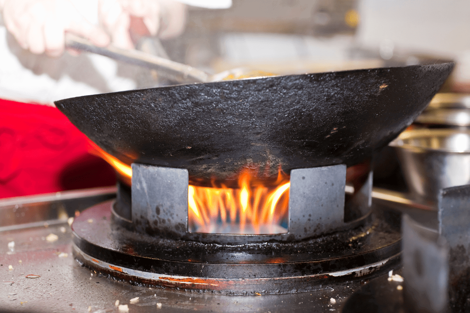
Q: The burner base ring at 234,259 from the metal wok support bracket at 304,204, distance, in centimeters? A rough figure will do. Digits only.
A: 8
Q: Give an estimate of the overall length of the metal wok support bracket at 304,204. Measure in centimeters. A rough figure will do. Digits only.
A: 23
Q: What's the span of the burner base ring along its longest direction, in centimeters? A rough figure will do. Digits only.
A: 31
Q: Between the metal utensil at 150,62 and the metal wok support bracket at 304,204, which is nearer the lens?
A: metal wok support bracket
